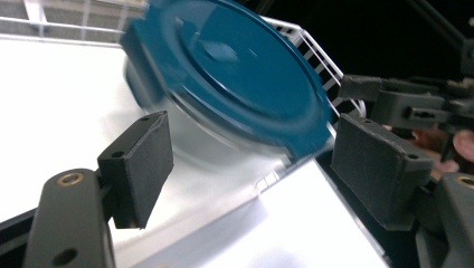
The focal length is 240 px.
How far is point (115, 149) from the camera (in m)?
0.07
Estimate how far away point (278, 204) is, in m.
0.48
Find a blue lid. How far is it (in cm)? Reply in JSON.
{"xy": [237, 76], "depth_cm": 14.4}
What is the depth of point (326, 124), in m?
0.17
